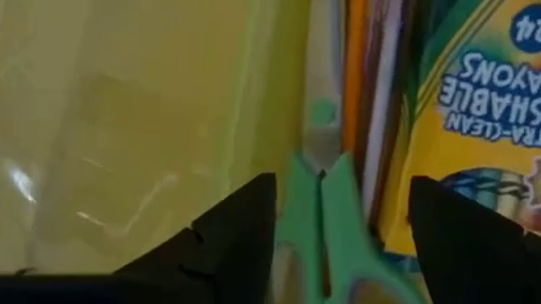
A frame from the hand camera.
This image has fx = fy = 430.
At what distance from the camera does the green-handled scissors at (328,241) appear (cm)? 16.1
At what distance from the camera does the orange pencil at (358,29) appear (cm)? 15.4
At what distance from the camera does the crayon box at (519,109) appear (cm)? 13.5
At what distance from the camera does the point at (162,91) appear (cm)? 17.8
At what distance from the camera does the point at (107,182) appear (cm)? 18.8
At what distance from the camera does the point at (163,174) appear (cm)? 18.4
